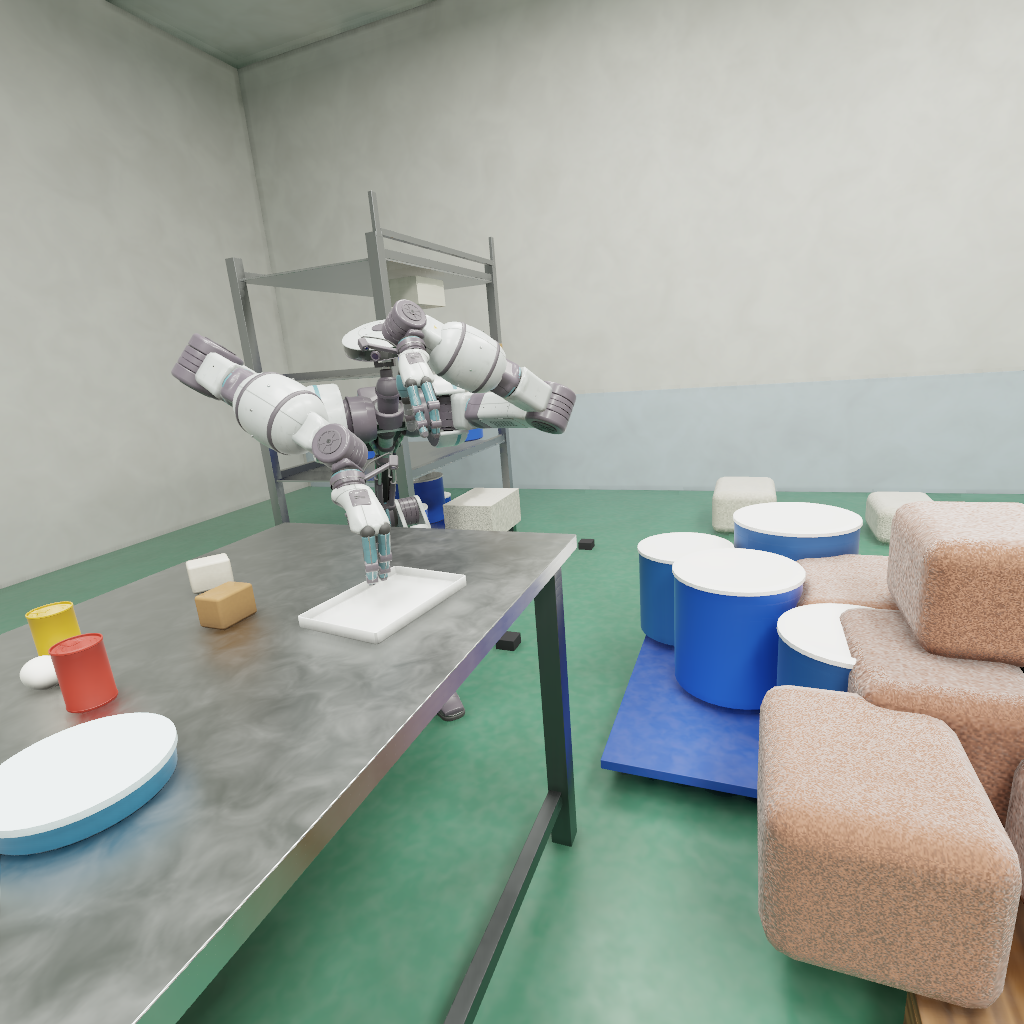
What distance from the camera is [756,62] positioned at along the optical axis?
13.917 ft

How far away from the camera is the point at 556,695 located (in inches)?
57.03

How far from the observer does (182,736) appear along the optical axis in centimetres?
72.7

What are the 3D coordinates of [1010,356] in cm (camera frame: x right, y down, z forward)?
(354.1, -110.4, 415.4)

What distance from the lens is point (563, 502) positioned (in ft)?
16.942

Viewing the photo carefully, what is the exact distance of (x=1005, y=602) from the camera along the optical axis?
1274 mm

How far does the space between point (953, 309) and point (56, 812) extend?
541.5cm

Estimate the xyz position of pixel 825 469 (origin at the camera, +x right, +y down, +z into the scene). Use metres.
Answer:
(2.559, -0.347, 4.774)

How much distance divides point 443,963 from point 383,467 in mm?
1093

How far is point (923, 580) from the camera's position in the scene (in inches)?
53.59

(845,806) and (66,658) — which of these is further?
(845,806)

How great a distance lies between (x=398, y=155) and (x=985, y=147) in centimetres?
454.9

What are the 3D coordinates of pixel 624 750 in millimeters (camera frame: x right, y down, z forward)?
(334, 709, 1738)

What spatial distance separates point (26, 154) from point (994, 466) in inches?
289.30

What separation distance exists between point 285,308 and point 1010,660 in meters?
6.629

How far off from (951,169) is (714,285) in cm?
163.4

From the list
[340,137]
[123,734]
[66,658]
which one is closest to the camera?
[123,734]

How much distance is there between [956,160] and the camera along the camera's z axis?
3.982 meters

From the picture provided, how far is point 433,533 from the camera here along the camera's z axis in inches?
59.38

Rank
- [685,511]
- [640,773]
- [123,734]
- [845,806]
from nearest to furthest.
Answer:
[123,734]
[845,806]
[640,773]
[685,511]

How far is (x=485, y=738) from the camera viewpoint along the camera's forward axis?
80.18 inches

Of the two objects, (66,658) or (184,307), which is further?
(184,307)

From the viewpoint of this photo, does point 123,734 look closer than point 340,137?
Yes
